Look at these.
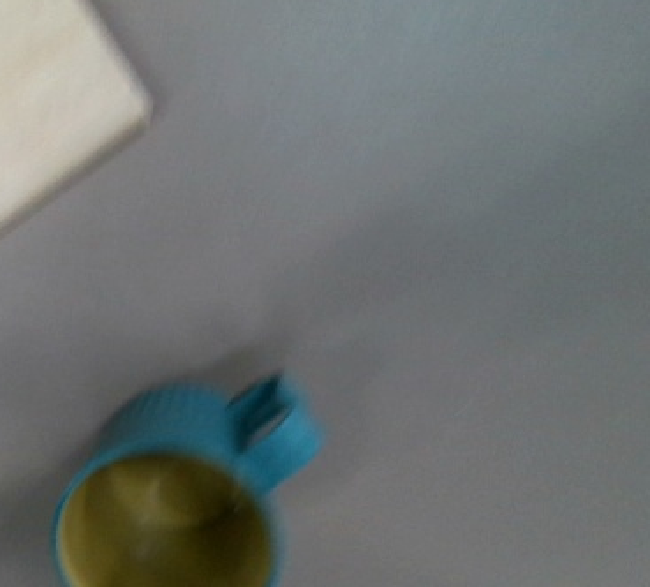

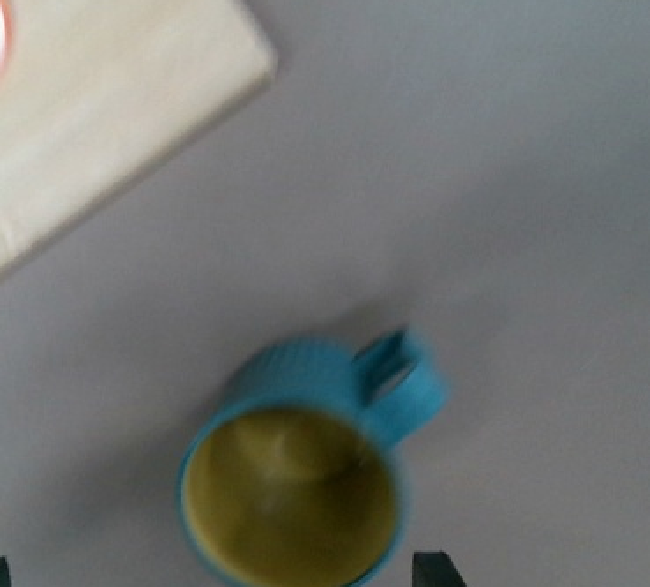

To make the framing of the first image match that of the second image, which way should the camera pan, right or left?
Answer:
left
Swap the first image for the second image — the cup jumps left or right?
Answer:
right
